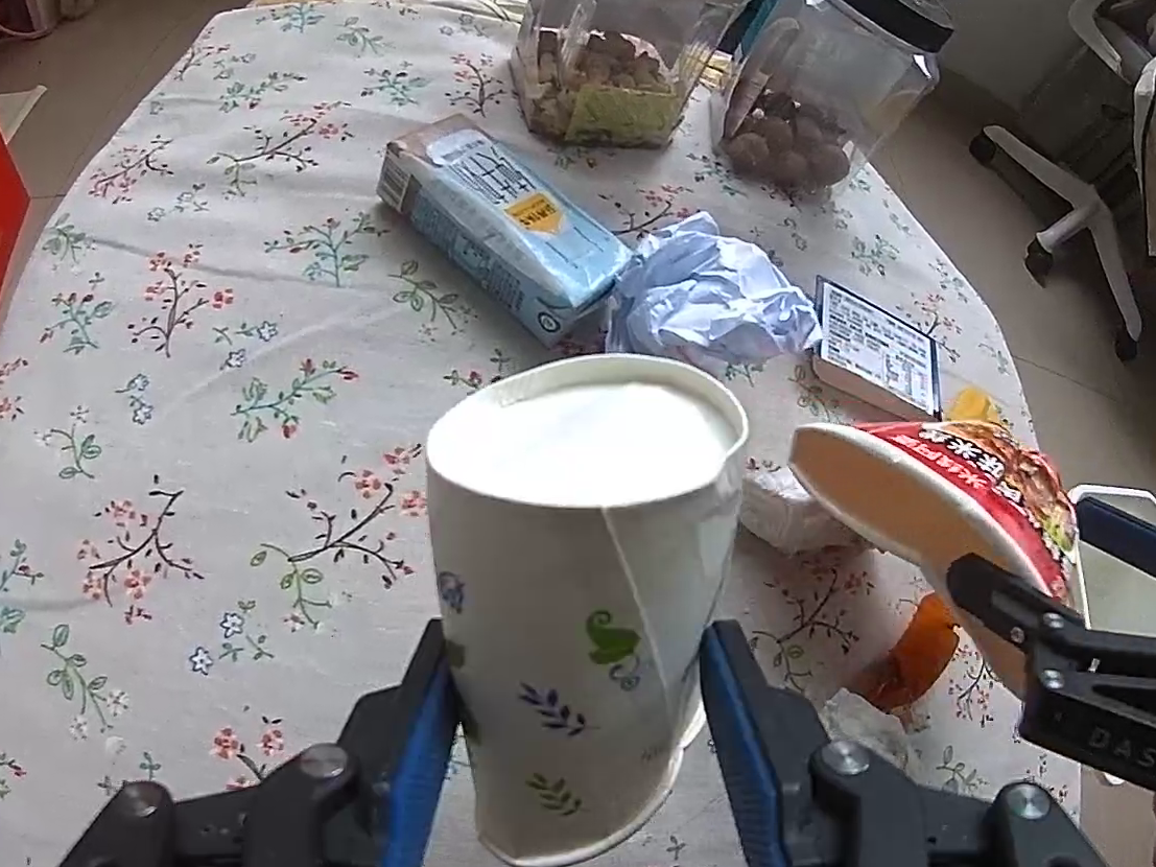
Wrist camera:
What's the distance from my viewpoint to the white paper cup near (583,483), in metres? The camera is 0.090 metres from the white paper cup near (583,483).
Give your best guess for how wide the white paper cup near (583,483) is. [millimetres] I'd put it at 44 millimetres.
